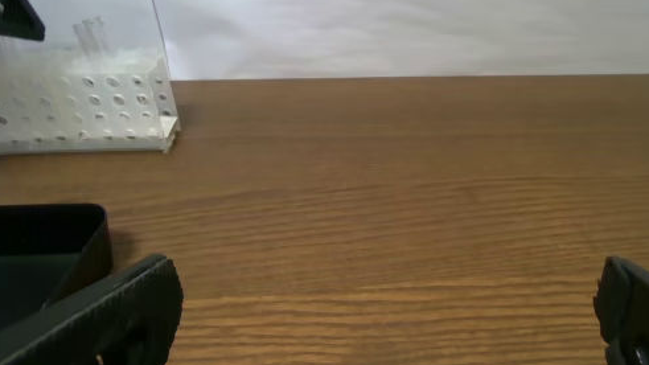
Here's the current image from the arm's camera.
<question>quick check: the black tray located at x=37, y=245 left or right of the tool tip
A: right
B: left</question>
<answer>B</answer>
<question>Along the direction of approach, how far does the black tray lie ahead of the tips?
A: 45.3 cm
B: 10.6 cm
C: 17.2 cm
D: 27.9 cm</question>
<answer>C</answer>
